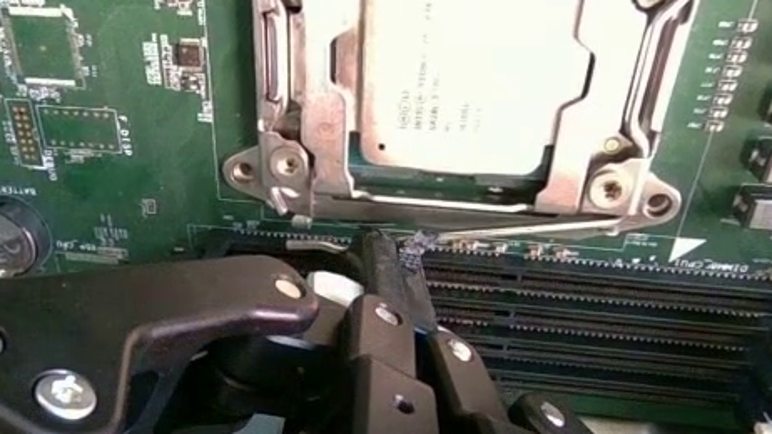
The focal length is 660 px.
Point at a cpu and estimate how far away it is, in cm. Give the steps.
Location: (475, 54)
Opposite edges: (362, 60), (588, 68)
Apparent size = sqrt((588 - 362)^2 + (68 - 60)^2) = 226 px
Real size ≈ 4.4 cm
Distance from the camera = focal length * real size / apparent size = 660 * 4.4 / 226 = 12.8 cm
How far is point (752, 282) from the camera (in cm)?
15.2
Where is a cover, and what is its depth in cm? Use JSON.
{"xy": [319, 72], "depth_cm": 13.5}
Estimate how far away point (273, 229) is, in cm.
16.5
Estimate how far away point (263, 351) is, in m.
0.107
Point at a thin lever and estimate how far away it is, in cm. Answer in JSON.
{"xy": [550, 224], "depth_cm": 14.6}
